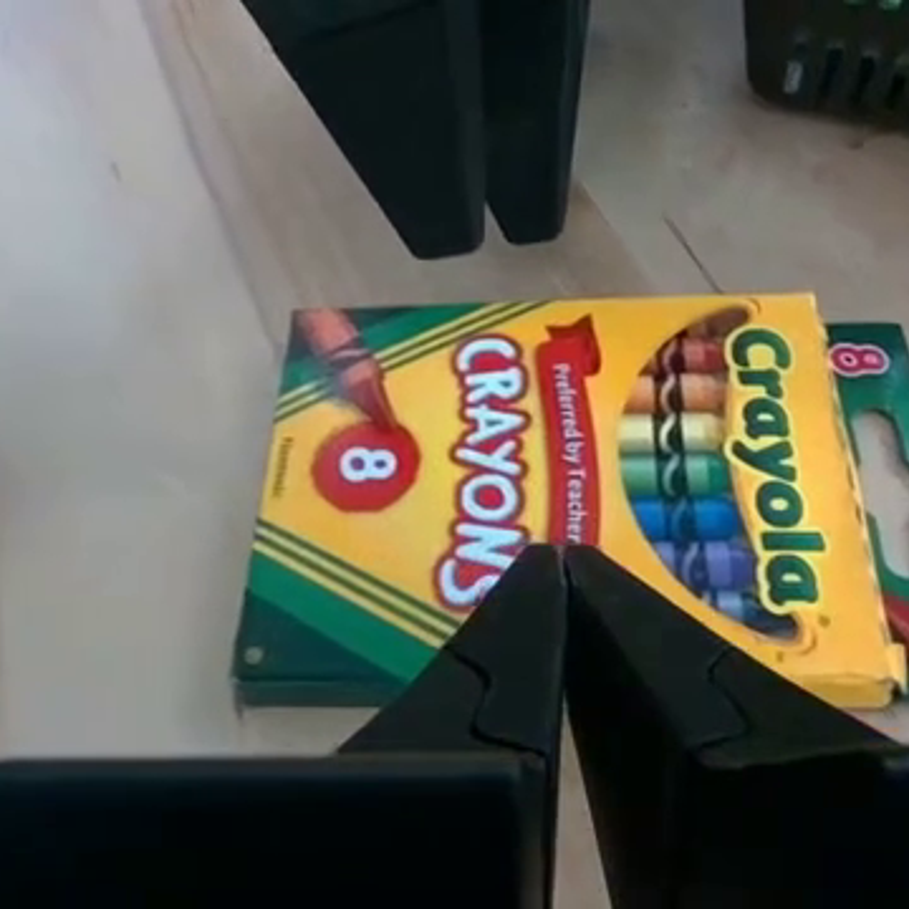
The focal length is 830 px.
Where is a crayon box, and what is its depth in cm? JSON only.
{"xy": [619, 425], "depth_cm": 13.7}
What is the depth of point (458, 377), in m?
0.14
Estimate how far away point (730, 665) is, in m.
0.07
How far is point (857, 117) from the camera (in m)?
0.18
